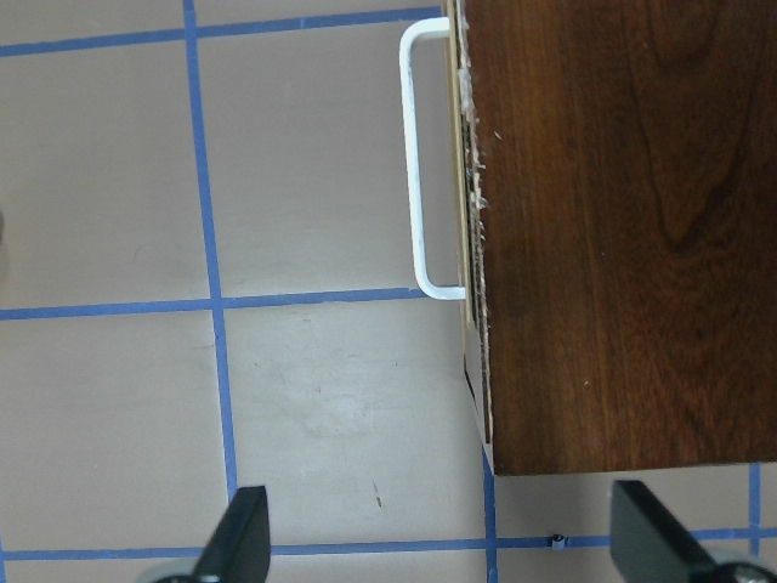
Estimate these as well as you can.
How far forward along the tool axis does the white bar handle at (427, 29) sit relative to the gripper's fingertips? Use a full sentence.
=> Counting only the direction the gripper points, the white bar handle at (427, 29) is ahead of the jaw tips by 7.8 in.
